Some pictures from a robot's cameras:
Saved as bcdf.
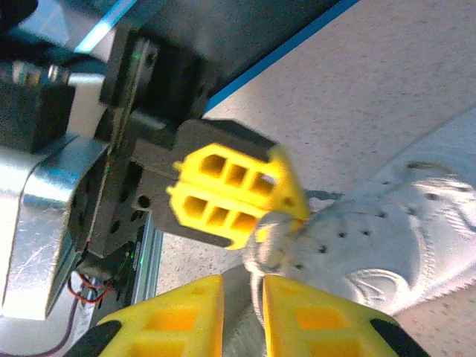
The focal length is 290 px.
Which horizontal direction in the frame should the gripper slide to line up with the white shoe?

Right.

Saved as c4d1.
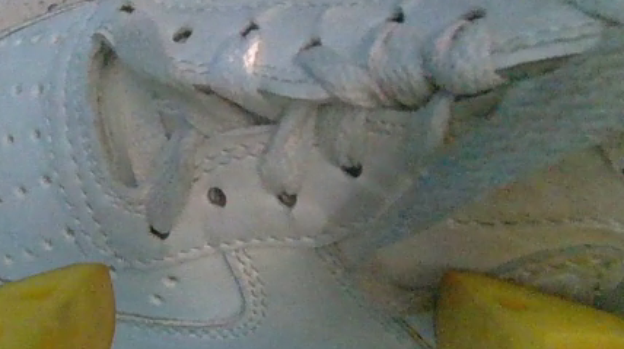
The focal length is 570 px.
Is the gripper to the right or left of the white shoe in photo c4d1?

Right.

